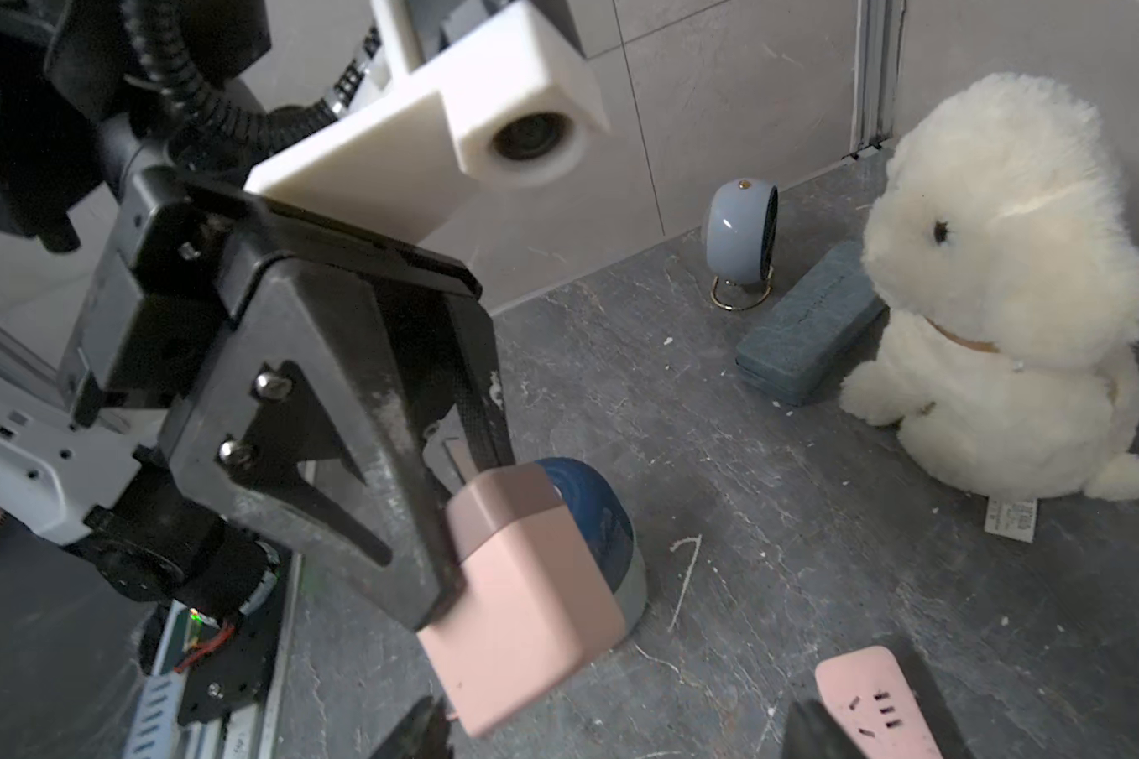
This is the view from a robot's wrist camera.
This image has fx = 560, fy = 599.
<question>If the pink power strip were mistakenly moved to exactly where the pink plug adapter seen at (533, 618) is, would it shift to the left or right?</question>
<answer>left</answer>
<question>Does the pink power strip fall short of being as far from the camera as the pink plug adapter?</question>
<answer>no</answer>
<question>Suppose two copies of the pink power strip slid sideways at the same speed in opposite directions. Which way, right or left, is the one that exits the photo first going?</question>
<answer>right</answer>
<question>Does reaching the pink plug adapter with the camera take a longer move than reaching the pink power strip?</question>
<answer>no</answer>
